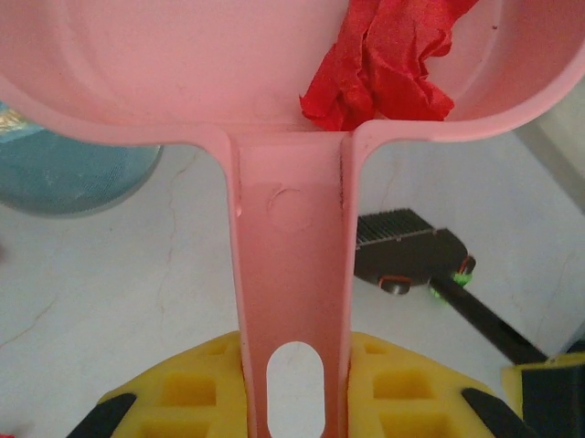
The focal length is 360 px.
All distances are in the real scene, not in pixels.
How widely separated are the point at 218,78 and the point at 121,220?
13.82 inches

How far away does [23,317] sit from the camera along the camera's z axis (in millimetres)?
362

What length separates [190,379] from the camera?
0.229 feet

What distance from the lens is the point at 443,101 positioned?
0.319ft

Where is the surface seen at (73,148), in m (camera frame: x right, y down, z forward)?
(-0.153, -0.049, 0.248)

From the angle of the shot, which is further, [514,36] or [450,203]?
[450,203]

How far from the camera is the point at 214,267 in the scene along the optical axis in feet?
1.35

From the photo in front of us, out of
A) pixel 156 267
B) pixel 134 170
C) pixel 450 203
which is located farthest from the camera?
pixel 450 203

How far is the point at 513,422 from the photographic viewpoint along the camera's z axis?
0.174ft

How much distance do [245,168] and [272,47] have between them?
4.9 cm

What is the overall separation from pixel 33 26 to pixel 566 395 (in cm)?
30.9

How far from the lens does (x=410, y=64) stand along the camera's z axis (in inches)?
3.80

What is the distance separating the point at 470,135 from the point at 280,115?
5.3cm

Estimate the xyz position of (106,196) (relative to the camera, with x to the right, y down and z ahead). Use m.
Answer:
(-0.196, -0.023, 0.375)

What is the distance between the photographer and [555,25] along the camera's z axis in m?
0.08

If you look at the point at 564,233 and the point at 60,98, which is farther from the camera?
the point at 564,233

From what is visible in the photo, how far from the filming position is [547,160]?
0.56m

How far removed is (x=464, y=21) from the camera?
0.10 metres

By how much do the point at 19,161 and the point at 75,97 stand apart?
188 mm

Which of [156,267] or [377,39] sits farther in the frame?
[156,267]

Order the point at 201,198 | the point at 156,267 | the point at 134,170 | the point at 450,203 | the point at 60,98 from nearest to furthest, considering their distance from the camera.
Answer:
the point at 60,98, the point at 134,170, the point at 156,267, the point at 201,198, the point at 450,203

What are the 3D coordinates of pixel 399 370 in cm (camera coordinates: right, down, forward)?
(2.1, 2.9, 6.9)

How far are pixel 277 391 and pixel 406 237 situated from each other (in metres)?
0.22
